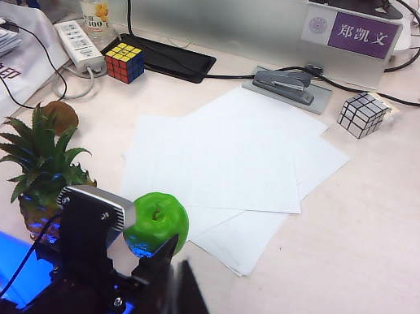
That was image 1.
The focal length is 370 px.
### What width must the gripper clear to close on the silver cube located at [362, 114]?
8.7cm

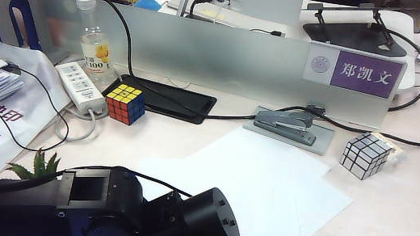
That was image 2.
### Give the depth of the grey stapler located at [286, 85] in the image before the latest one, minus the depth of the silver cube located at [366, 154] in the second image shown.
11.2cm

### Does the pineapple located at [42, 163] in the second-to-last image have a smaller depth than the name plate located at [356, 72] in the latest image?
yes

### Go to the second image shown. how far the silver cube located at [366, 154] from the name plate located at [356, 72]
18.3cm

